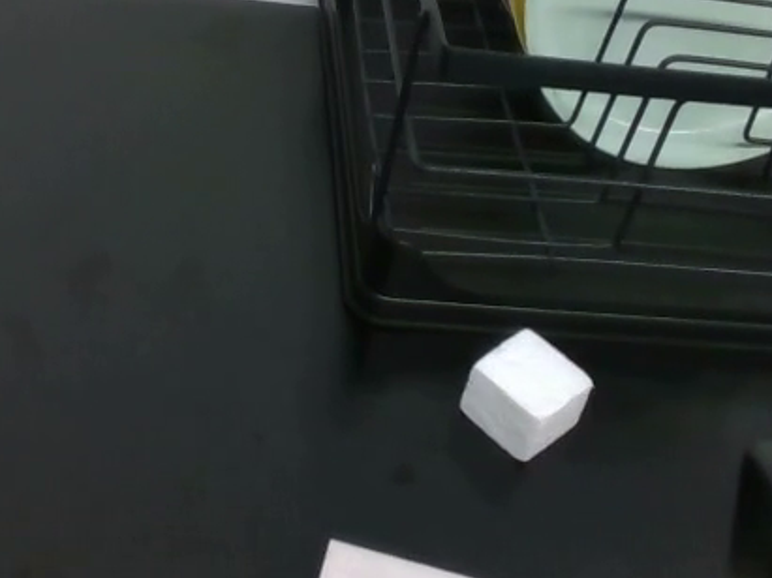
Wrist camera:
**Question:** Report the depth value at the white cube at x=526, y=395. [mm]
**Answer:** Around 437 mm.

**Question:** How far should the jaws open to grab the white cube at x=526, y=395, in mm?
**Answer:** Around 44 mm.

